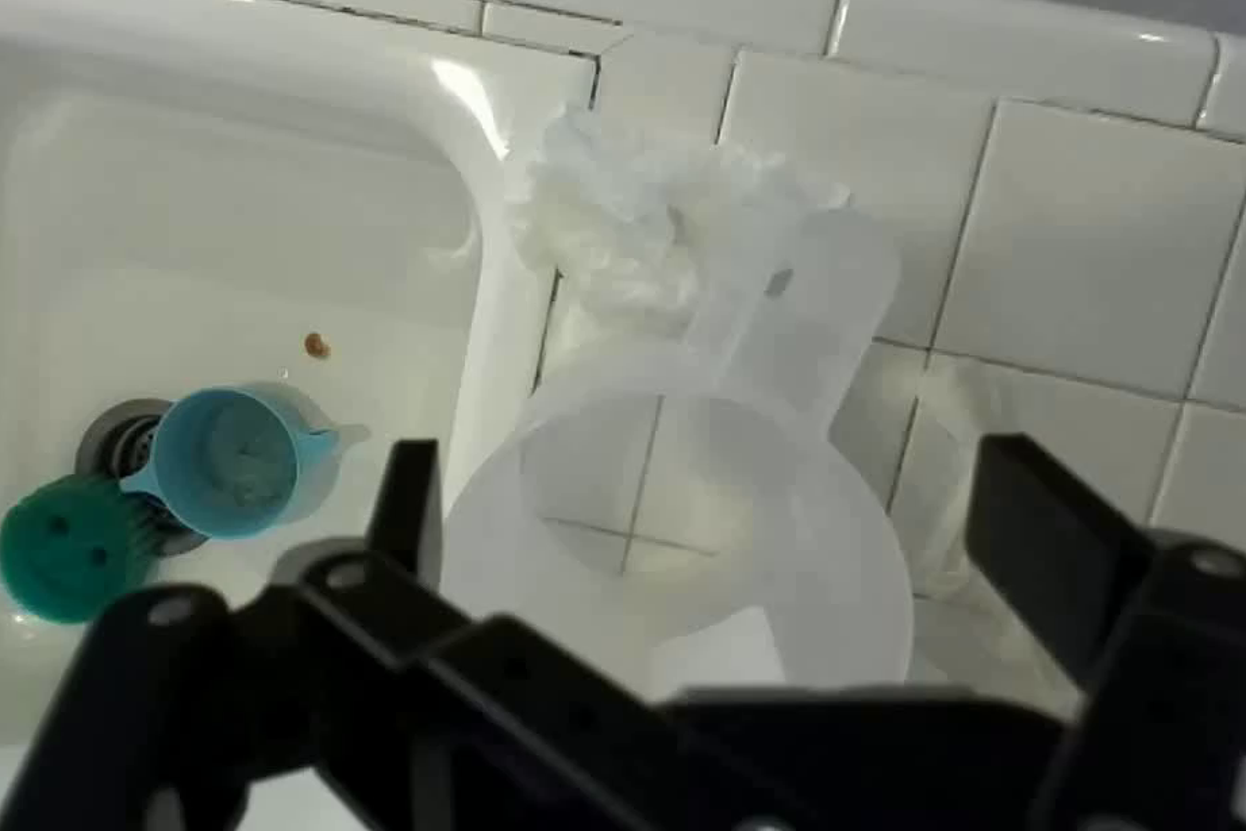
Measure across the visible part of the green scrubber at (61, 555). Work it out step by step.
True size ≈ 11.0 cm
Edges: (8, 592), (138, 503)
Size in pixels = √((138 - 8)² + (592 - 503)²) = 158 px
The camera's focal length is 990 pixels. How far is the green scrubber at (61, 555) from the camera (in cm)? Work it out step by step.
Distance = focal length · true size / size in pixels = 990 · 11.0 / 158 = 68.9 cm
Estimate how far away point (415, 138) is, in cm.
46.8
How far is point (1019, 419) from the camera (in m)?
0.44
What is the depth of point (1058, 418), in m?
0.43
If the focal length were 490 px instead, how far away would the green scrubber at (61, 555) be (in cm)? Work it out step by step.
Distance = focal length · true size / size in pixels = 490 · 11.0 / 158 = 34.1 cm
